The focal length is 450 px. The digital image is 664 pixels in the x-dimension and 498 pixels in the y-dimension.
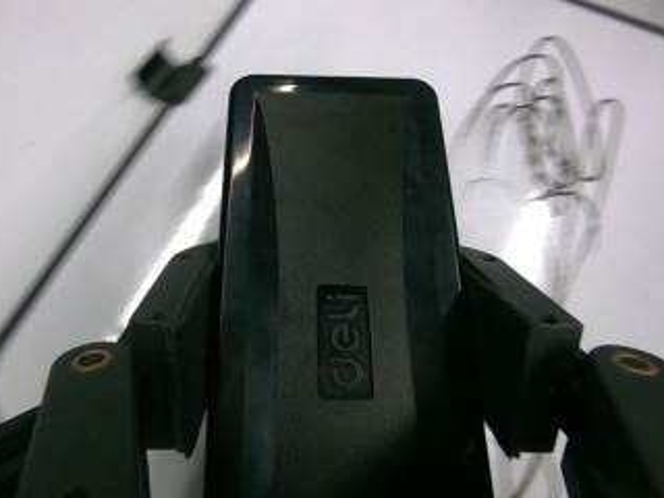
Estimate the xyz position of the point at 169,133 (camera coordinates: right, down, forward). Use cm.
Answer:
(-5.0, -3.5, 13.5)

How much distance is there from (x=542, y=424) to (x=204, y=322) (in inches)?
2.14

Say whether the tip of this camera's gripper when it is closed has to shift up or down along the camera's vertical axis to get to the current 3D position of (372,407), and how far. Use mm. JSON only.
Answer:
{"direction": "down", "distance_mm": 18}

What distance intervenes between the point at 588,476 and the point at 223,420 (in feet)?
0.166

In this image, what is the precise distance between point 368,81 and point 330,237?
3.7cm

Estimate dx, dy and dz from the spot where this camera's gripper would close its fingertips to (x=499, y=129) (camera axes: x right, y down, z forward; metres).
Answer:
(0.053, -0.045, 0.034)

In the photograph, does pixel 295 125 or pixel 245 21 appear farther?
pixel 245 21

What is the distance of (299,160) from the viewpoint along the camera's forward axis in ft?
0.293

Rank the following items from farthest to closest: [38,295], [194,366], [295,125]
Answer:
[38,295] → [295,125] → [194,366]

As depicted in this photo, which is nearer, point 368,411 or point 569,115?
point 368,411

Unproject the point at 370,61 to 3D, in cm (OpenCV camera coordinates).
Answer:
(1.3, -6.3, 15.3)

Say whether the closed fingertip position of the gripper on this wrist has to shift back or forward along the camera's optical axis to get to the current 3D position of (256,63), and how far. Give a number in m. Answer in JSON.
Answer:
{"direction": "forward", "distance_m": 0.034}

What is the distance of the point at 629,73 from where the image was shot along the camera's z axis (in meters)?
0.163

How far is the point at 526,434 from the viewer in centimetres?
6.9

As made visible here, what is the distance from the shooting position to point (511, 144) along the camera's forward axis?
0.146 meters

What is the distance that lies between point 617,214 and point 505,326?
92 millimetres

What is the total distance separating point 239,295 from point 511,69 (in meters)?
0.131

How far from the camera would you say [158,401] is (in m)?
0.063

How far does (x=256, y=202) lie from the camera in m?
0.085

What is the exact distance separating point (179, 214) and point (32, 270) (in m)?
0.043

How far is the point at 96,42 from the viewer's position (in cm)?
14.8

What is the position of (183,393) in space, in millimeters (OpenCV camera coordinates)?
(-22, 21, 65)

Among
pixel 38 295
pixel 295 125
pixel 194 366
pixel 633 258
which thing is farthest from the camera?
pixel 633 258

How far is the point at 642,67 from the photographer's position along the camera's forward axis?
0.165 meters

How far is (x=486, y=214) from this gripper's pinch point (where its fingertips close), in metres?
0.053

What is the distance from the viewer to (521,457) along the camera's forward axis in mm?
101

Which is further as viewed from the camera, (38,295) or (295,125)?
(38,295)
